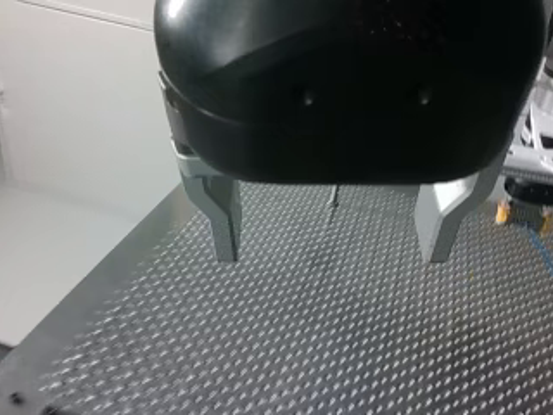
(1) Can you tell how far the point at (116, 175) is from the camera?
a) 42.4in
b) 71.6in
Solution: b
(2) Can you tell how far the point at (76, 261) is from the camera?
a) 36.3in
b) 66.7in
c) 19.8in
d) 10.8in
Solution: b
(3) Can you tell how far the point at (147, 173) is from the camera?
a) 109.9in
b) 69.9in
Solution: b
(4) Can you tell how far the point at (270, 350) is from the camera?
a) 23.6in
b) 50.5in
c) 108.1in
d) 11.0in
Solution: a
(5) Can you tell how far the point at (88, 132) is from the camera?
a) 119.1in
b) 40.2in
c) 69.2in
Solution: c
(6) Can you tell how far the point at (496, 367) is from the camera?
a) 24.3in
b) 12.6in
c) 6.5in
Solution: a
